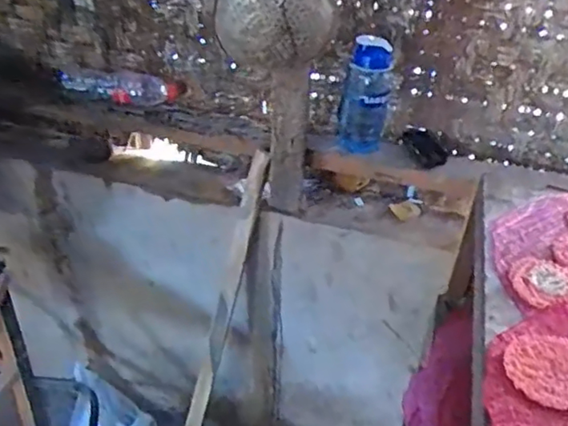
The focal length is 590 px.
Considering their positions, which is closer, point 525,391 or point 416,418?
point 525,391

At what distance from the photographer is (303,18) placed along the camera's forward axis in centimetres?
86.0

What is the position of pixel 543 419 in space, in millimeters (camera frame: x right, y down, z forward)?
(226, 179, 515)

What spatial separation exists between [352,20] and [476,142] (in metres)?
0.324

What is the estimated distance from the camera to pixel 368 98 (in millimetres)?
1073

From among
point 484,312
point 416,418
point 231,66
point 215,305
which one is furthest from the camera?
point 215,305

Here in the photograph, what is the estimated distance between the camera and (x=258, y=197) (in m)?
1.133

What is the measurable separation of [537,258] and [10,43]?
1.070 m

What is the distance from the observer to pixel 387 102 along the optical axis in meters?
1.108

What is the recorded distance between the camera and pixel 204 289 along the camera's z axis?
49.78 inches

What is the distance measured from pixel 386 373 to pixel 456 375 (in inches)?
19.79

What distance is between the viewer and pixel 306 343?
1.308 metres

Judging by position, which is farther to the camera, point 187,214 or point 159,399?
point 159,399

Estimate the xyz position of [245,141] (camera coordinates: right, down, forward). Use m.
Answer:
(-0.073, -0.137, 1.130)

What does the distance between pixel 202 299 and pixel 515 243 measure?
73.8 centimetres

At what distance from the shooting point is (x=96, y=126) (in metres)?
1.215

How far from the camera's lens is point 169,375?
4.868ft

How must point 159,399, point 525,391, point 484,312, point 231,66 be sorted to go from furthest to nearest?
1. point 159,399
2. point 231,66
3. point 484,312
4. point 525,391

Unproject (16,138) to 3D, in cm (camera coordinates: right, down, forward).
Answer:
(-60.2, -16.7, 133.2)

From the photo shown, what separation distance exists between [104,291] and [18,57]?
0.539m

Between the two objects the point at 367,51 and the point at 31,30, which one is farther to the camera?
the point at 31,30

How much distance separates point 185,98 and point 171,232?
0.279 m

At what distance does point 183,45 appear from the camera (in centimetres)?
115.4
